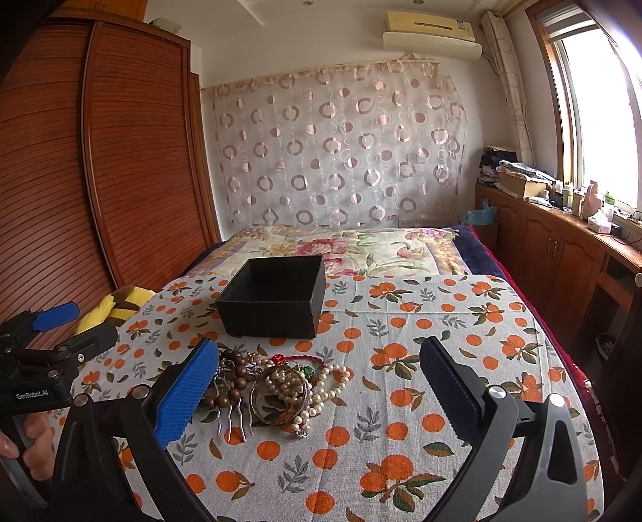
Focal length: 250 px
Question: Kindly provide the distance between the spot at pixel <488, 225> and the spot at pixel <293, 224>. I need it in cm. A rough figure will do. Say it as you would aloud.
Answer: One hundred sixty-nine centimetres

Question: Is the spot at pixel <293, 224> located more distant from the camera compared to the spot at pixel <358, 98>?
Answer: Yes

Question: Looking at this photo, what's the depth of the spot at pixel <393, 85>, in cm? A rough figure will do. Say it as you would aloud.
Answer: One hundred fifty-seven centimetres

